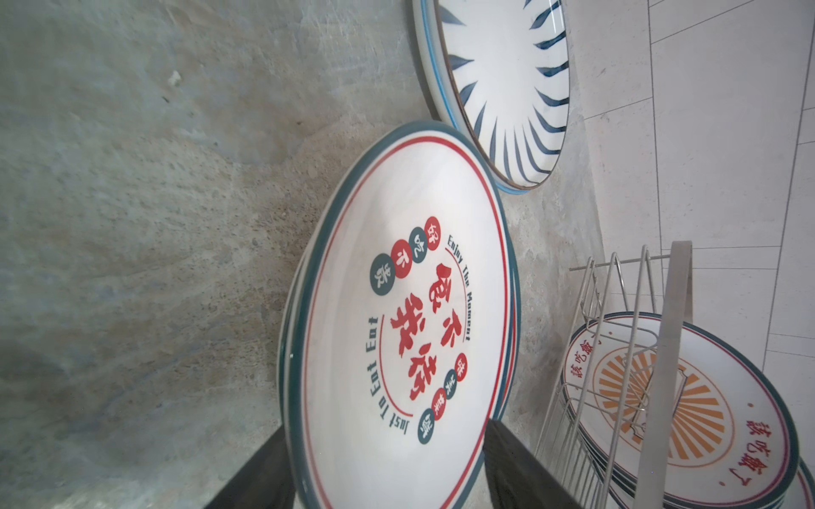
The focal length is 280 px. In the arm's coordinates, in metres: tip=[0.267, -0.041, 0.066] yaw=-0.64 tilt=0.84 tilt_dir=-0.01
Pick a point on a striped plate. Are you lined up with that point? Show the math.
Striped plate: at (508, 88)
Where the gripper would land if it went straight down: (339, 402)
Gap right in the picture ≈ 0.162 m
Gap up in the picture ≈ 0.186 m
Picture right, in the arm's axes = (cos(yaw), sin(yaw)) = (cos(-0.64), sin(-0.64)) = (0.802, -0.597)
Picture up, in the arm's axes = (-sin(yaw), cos(yaw)) = (0.597, 0.802)
Move = gap right × picture right + gap up × picture up = 0.162 × (0.802, -0.597) + 0.186 × (0.597, 0.802) = (0.241, 0.052) m
Target = tip + move = (0.267, -0.041) + (0.241, 0.052) = (0.508, 0.011) m
Distance to move = √(0.241² + 0.052²) = 0.247 m
Lined up (within 0.02 m)? 0.247 ≥ 0.02, so no
